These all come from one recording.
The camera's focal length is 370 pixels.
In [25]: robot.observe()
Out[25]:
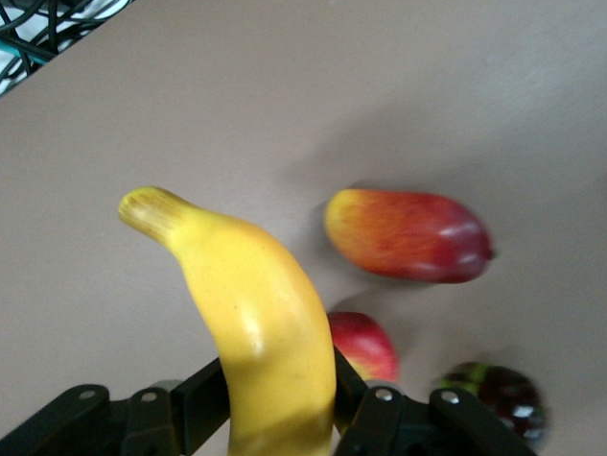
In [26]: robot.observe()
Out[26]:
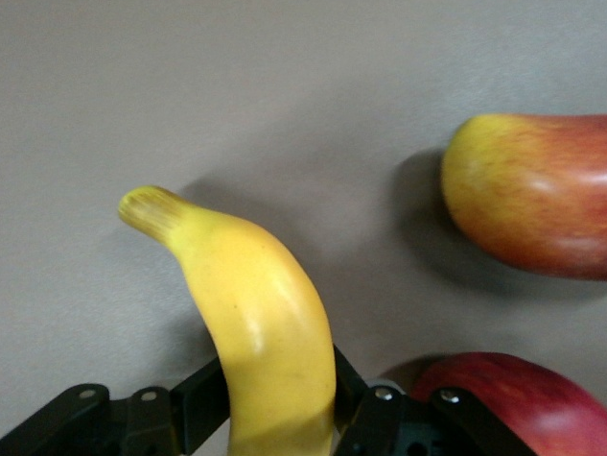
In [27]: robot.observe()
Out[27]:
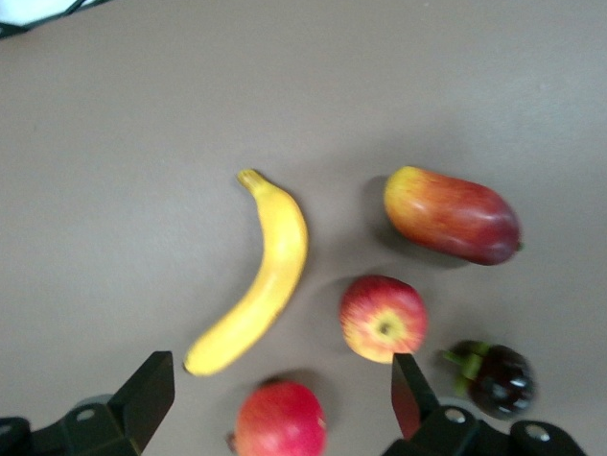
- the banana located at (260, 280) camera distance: 31.9 centimetres
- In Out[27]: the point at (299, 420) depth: 30.4 centimetres
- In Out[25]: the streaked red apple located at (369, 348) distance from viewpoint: 25.5 centimetres
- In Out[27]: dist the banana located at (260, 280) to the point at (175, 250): 9.2 centimetres
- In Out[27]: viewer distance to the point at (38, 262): 35.2 centimetres
